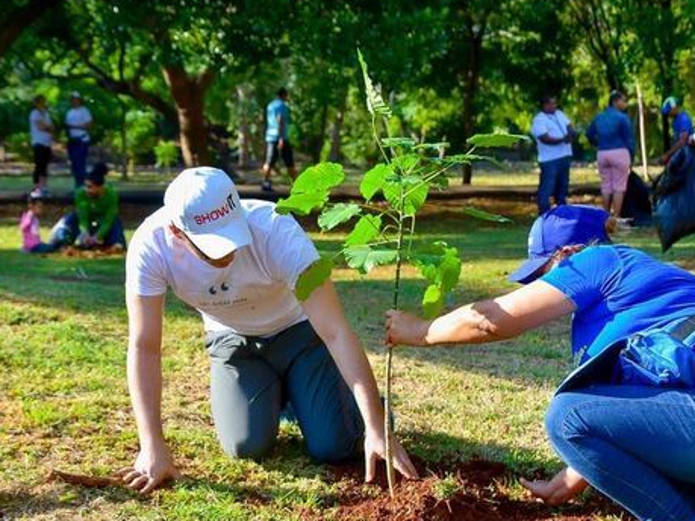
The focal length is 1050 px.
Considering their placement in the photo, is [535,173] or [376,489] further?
[535,173]

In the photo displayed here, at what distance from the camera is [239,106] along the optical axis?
31.9m

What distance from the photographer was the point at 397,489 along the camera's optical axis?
3.41 meters

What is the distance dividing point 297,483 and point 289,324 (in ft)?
2.12

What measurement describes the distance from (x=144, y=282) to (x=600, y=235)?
1.50 m

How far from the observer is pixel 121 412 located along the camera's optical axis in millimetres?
4550

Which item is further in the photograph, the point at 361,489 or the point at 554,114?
the point at 554,114

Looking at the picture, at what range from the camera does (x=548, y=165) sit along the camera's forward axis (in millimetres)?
12474

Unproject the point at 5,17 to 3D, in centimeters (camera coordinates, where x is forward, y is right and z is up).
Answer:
(1559, -504, 358)

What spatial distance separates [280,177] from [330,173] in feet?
74.5

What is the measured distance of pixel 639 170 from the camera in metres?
26.9

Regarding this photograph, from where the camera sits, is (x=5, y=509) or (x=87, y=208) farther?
(x=87, y=208)

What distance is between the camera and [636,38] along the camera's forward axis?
2098 cm

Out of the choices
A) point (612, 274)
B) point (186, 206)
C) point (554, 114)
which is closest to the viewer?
point (612, 274)

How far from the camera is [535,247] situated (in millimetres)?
2945

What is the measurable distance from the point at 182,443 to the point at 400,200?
5.48 feet

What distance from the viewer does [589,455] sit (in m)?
2.72

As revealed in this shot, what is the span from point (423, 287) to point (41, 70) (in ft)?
56.1

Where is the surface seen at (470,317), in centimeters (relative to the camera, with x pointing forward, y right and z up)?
(281, 33, -15)

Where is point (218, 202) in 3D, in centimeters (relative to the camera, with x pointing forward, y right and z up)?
(325, -40, 18)

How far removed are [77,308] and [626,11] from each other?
55.0ft

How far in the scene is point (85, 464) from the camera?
3.91 m

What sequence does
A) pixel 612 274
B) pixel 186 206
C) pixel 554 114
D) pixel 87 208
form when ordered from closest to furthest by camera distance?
1. pixel 612 274
2. pixel 186 206
3. pixel 87 208
4. pixel 554 114
